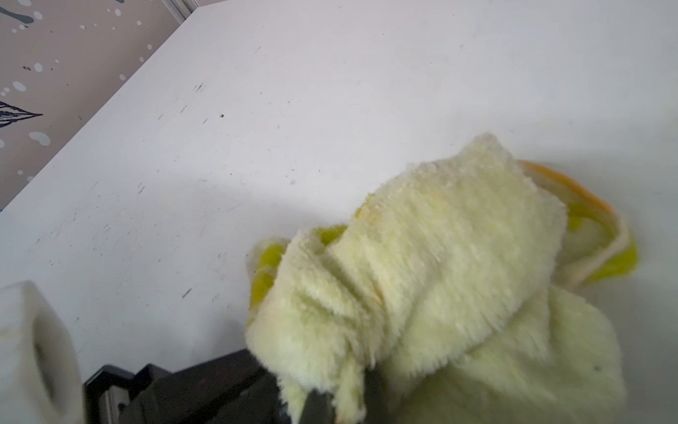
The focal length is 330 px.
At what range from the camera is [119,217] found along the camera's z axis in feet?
1.101

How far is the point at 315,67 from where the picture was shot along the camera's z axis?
0.331 m

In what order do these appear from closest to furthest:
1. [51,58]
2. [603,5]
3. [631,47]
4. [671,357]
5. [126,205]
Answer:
[671,357] → [631,47] → [603,5] → [126,205] → [51,58]

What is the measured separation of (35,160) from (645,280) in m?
0.751

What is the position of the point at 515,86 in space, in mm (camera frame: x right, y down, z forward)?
(120, -80, 216)

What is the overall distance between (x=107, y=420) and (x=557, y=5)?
0.354 m

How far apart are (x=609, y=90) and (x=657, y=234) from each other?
90mm

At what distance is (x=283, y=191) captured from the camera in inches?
10.07

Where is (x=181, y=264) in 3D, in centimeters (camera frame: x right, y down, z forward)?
(-12.3, 3.7, 26.2)

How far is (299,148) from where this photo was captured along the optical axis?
0.904 feet

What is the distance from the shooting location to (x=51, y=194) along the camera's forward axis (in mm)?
436

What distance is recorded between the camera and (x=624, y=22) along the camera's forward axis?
206mm

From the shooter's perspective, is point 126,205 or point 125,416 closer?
point 125,416

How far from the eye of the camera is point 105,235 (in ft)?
1.084

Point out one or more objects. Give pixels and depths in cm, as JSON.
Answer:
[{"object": "fluffy pale-yellow cloth", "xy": [436, 264], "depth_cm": 9.4}]

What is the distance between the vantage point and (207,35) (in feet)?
1.702

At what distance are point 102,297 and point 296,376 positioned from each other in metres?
0.274

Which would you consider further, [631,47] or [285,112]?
[285,112]
